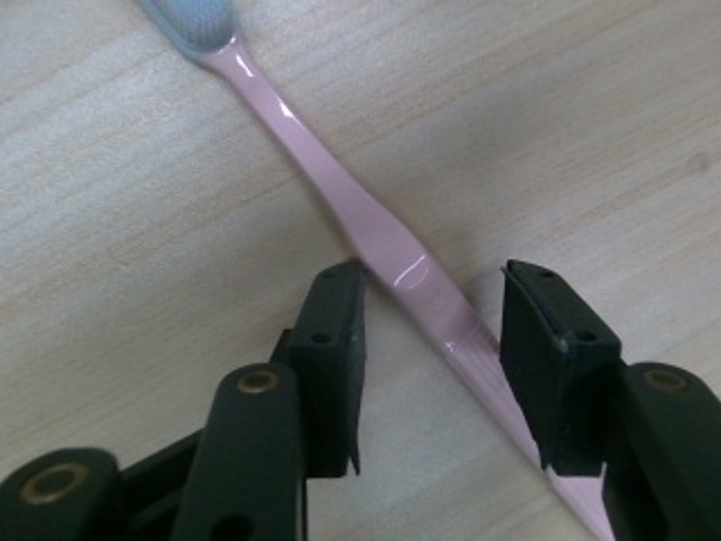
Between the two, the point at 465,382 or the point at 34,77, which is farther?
the point at 465,382

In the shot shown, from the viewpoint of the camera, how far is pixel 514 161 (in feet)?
0.35

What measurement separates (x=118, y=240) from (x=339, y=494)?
3.05 inches

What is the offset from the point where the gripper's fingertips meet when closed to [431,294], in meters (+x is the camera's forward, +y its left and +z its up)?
(-0.001, 0.000, 0.002)

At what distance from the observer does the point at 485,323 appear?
0.380 ft

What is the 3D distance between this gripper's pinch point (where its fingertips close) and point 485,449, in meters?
0.04

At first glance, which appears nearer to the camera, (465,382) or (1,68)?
(1,68)

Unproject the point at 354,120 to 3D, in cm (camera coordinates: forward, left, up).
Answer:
(10.1, 0.1, 3.1)

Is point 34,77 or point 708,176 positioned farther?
point 708,176

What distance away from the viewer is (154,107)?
95 mm

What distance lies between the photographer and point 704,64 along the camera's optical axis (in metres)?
0.11

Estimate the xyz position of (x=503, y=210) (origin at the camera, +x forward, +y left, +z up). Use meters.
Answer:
(0.110, -0.033, 0.014)

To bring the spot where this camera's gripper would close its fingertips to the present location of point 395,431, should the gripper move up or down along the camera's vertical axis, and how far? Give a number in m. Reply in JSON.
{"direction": "down", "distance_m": 0.032}

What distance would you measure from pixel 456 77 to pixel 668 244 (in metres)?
0.07

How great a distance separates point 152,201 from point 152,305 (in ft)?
0.07

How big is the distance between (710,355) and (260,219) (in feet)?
0.41

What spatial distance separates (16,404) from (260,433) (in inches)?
3.04

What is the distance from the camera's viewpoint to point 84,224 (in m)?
0.10

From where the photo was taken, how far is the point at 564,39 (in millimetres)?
104

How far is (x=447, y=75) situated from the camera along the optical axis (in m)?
0.10

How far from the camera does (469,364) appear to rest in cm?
11.7

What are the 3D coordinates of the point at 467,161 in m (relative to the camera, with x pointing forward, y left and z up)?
(0.107, -0.024, 0.024)

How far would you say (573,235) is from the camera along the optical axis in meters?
0.12

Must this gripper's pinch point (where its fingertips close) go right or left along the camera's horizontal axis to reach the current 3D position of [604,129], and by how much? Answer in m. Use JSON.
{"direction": "right", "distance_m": 0.041}
